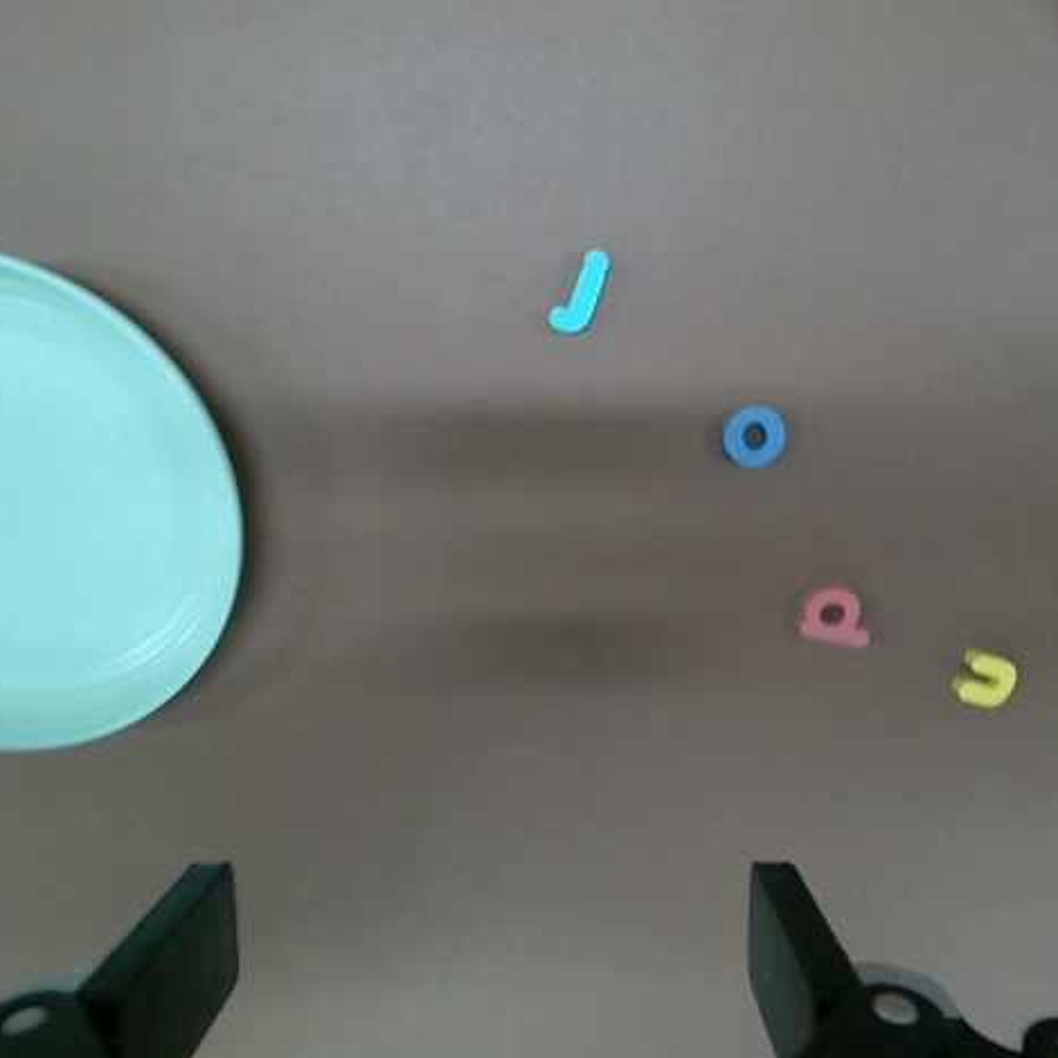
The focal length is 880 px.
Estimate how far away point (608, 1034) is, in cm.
45.3
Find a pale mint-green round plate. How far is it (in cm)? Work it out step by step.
Pixel: (34, 516)
Edges: (32, 266), (32, 748)
Apparent span = 748 - 266 = 482 px
Actual span ≈ 19.1 cm
Depth = focal length · actual span / apparent span = 880 · 19.1 / 482 = 34.9 cm
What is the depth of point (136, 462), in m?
0.343
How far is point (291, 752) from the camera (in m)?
0.392
